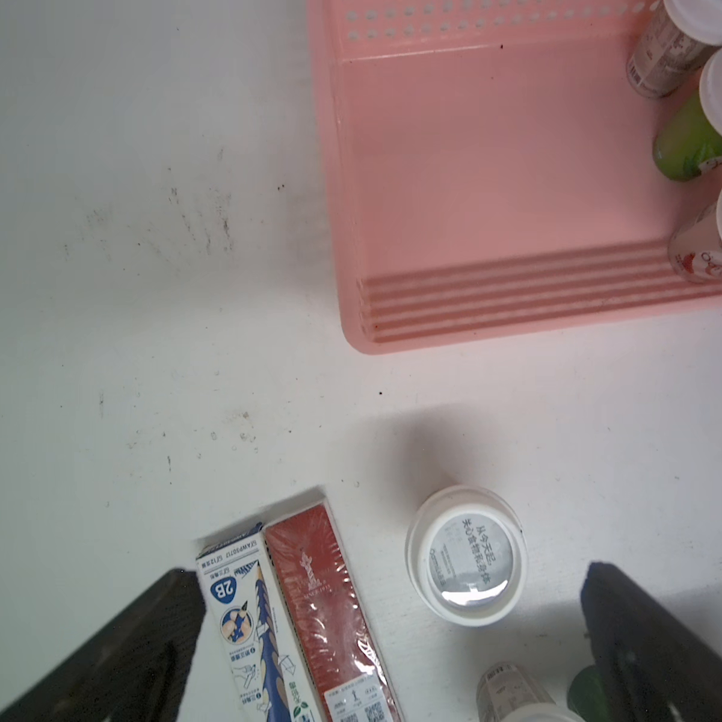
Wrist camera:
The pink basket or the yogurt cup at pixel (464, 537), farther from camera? the pink basket
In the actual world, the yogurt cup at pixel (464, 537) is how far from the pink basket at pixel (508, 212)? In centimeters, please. 23.4cm
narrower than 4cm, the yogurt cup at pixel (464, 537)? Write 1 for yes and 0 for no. 0
